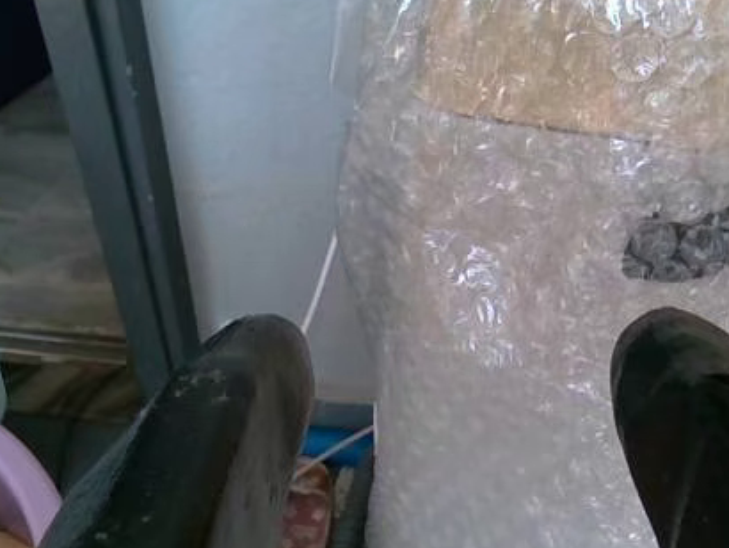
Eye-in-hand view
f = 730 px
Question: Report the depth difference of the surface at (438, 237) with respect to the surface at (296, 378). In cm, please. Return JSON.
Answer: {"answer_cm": 10.5}

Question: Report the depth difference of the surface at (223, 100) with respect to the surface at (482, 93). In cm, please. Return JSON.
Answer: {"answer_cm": 63.9}

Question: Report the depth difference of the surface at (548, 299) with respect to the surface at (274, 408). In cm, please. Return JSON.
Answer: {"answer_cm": 10.7}

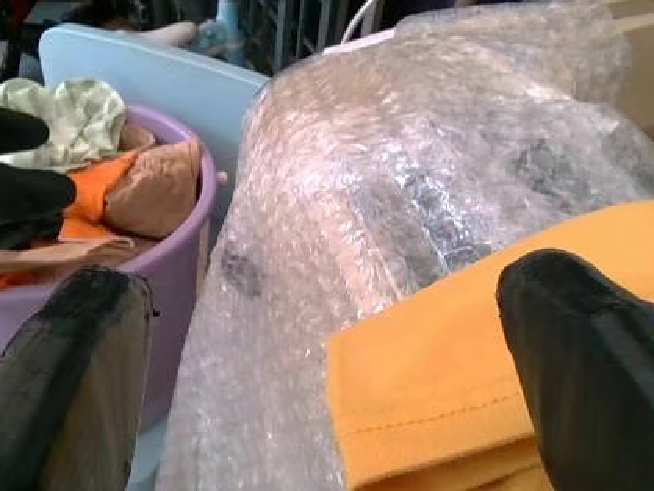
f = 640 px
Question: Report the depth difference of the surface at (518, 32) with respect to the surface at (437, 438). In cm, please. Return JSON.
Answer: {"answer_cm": 15.8}

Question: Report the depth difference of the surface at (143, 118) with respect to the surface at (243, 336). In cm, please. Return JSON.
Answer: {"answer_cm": 46.1}

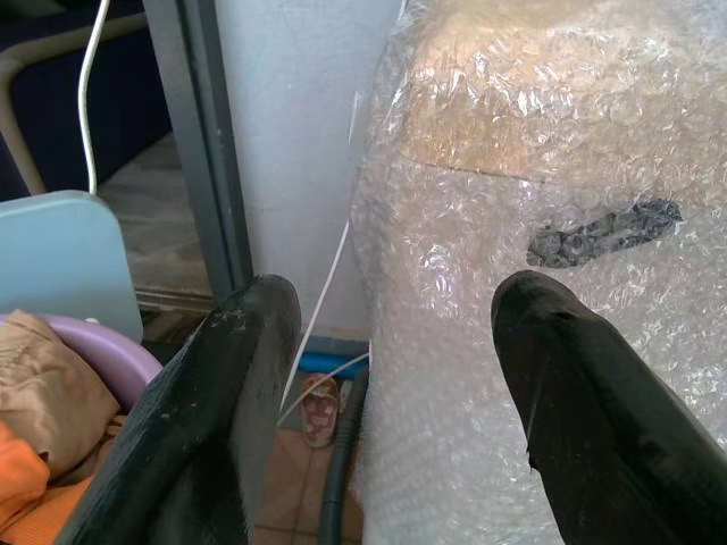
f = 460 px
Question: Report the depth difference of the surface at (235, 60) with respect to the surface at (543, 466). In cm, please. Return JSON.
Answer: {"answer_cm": 65.2}

